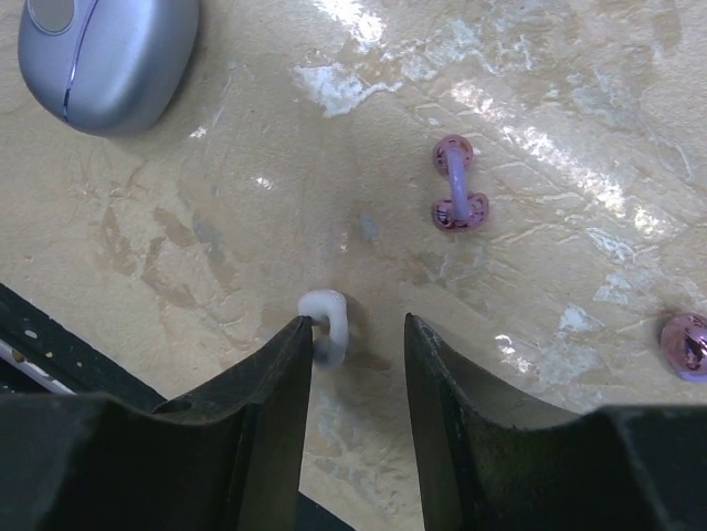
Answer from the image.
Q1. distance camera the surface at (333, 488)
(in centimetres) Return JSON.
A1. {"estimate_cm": 17.8}

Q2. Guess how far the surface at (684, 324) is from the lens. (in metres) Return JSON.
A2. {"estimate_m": 0.132}

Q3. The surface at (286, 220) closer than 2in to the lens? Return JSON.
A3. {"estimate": false}

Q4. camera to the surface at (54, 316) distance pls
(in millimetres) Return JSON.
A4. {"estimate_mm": 181}

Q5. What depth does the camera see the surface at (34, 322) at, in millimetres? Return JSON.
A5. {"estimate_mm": 193}

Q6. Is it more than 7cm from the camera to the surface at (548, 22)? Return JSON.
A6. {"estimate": true}

